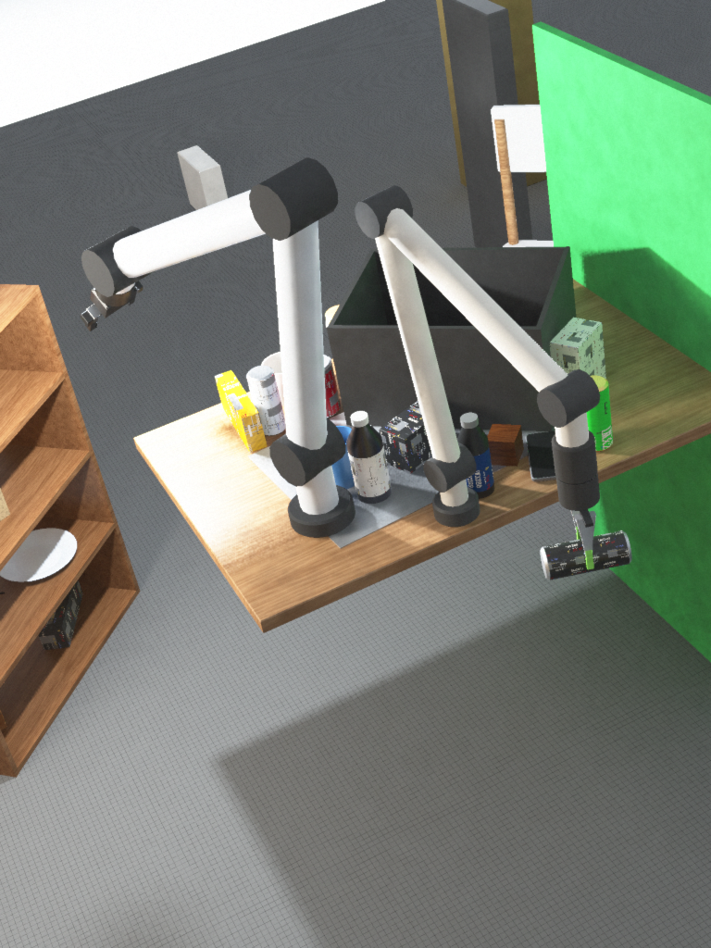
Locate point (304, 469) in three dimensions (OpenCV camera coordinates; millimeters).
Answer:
(-86, -7, 2460)

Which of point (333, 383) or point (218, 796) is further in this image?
point (218, 796)

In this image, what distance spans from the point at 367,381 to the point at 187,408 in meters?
1.802

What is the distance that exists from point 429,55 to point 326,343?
7.898ft

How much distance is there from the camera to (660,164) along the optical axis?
2.651 m

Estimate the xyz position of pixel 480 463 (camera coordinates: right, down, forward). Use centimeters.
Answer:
(21.5, -1.8, 252.7)

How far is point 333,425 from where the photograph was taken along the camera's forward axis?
249.9 cm

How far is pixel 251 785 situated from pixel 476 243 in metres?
2.396

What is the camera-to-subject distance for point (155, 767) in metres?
3.274

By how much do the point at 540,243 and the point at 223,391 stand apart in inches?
55.96

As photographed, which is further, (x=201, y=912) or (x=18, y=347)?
(x=18, y=347)

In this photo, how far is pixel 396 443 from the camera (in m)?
2.643

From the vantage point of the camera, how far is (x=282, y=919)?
288.1 centimetres

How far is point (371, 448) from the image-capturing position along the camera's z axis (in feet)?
8.347

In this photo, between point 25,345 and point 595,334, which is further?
point 25,345

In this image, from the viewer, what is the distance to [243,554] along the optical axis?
100.79 inches

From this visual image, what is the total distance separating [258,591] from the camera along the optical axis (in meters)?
2.471
